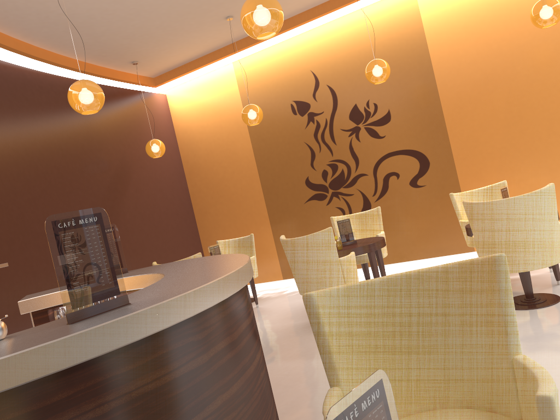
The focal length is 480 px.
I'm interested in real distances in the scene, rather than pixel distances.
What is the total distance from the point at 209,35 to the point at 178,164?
8.43 feet

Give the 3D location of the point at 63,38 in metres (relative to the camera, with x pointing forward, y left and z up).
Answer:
(6.06, 2.71, 2.15)

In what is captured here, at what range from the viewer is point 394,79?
275 inches

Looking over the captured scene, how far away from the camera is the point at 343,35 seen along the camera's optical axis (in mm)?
7251

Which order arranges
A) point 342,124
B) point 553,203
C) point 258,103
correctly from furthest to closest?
point 258,103 > point 342,124 > point 553,203

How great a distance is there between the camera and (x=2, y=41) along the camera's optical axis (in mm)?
5532

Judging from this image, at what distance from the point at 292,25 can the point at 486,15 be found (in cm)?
265

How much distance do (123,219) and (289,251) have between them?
3.31 metres

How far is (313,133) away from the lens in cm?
766

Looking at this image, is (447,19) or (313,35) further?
(313,35)

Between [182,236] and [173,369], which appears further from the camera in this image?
[182,236]

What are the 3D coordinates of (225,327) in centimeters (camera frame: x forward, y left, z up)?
(221, 25, -54)

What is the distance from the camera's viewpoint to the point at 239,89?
8.18 meters

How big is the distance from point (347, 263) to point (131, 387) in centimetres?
354

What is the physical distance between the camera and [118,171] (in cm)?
746

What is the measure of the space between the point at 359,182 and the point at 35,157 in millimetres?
4469

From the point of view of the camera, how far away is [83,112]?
4254mm

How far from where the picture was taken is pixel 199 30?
6.84 m

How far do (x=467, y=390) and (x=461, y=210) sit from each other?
4.50 meters

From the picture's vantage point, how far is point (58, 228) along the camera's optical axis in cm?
183

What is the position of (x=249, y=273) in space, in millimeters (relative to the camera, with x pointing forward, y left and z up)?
(2545, 162, -334)

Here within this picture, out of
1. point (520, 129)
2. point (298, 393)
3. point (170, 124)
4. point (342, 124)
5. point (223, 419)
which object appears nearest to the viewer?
point (223, 419)

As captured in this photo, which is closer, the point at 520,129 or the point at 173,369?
the point at 173,369
